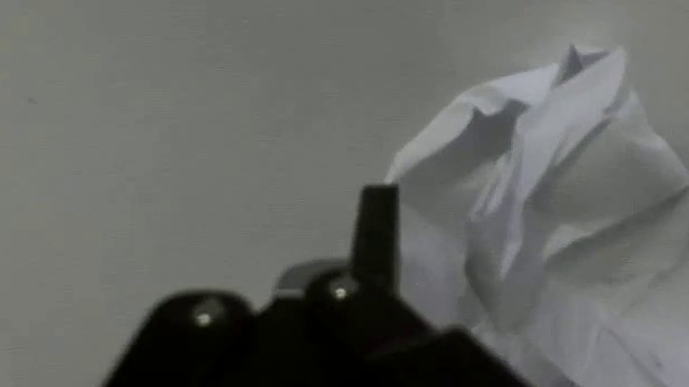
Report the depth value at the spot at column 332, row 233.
The depth is 20.5 centimeters.
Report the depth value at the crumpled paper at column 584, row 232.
The depth is 17.1 centimeters.
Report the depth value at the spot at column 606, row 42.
The depth is 16.0 centimeters.
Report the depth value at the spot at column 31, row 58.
The depth is 18.5 centimeters.
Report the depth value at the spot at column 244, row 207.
The depth is 20.4 centimeters.
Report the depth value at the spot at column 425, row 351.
The depth is 9.8 centimeters.
